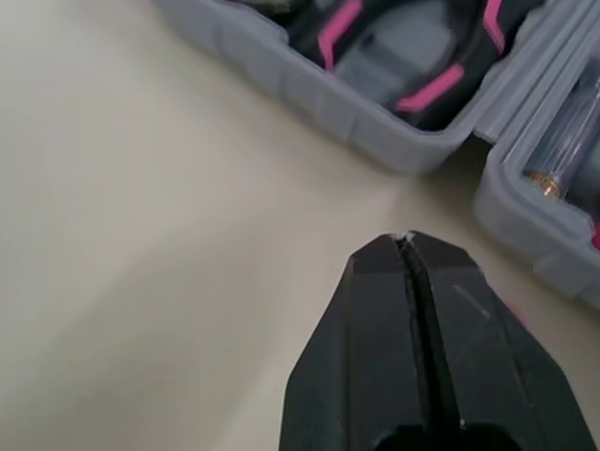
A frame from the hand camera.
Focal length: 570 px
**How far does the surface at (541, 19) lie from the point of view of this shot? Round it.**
Estimated at 19 cm.

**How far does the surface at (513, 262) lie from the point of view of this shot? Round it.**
Estimated at 16 cm.

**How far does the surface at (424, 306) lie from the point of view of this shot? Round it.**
Estimated at 7 cm.

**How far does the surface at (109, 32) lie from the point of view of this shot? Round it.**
Estimated at 18 cm.

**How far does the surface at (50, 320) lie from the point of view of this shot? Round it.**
Estimated at 13 cm.

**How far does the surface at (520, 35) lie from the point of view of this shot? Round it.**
Estimated at 19 cm.

